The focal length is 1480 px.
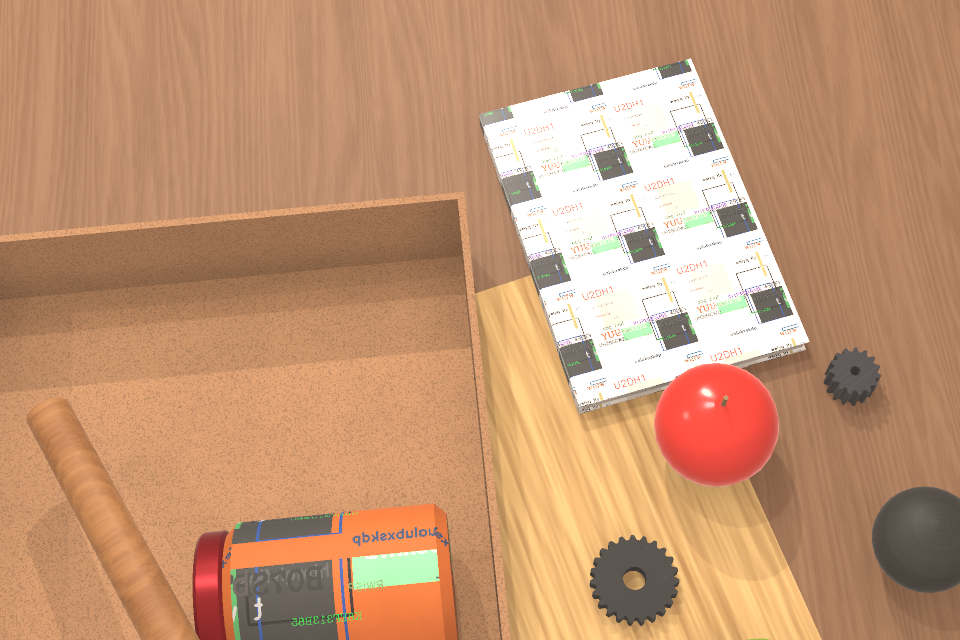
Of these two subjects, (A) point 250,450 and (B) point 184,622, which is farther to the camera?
(A) point 250,450

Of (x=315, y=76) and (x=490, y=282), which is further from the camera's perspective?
(x=315, y=76)

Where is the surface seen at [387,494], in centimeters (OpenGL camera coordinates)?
(-5.2, -9.9, -84.2)

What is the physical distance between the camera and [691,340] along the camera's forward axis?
2.843 feet

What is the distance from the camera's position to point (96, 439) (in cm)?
85.9

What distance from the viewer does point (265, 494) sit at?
2.768 feet

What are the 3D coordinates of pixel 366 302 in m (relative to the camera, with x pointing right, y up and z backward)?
(-0.068, 0.011, -0.891)

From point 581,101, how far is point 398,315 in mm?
182

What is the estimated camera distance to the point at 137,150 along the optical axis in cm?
94.2

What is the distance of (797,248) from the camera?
904mm

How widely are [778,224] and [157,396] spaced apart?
1.274 feet

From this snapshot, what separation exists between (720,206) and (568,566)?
24.0 centimetres

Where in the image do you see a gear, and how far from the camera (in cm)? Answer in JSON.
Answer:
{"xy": [852, 376], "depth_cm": 85.0}

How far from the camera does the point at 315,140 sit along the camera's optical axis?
3.092ft

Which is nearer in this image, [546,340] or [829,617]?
[829,617]

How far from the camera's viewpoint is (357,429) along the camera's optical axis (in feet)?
2.816

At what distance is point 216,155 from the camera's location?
3.082 feet

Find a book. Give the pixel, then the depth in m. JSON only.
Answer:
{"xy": [639, 234], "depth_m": 0.895}

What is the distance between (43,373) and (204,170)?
162 mm
